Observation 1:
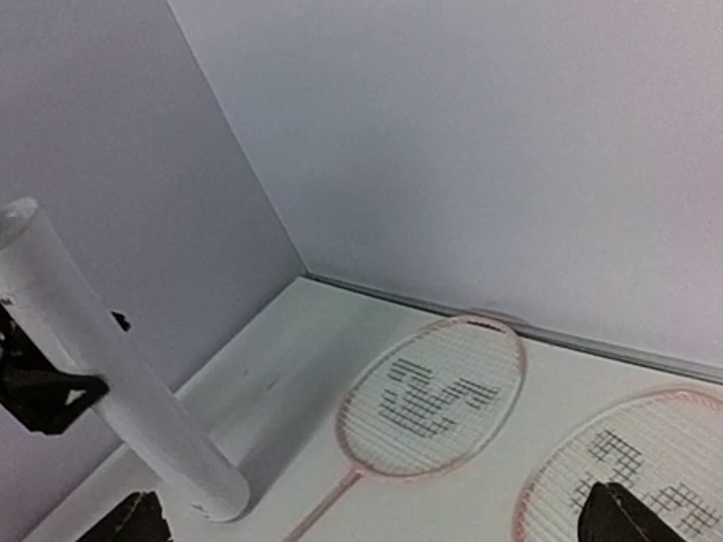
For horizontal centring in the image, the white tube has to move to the right.
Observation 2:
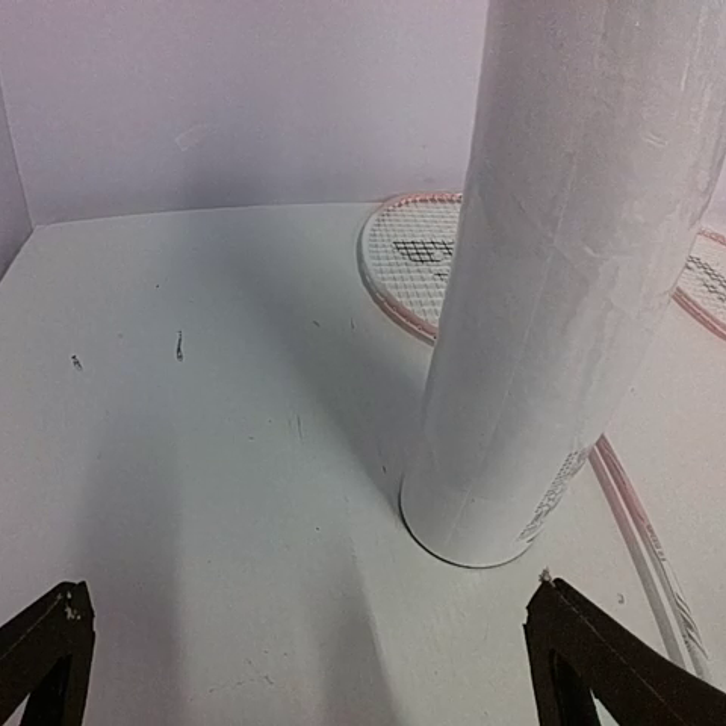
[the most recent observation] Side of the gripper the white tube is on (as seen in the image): right
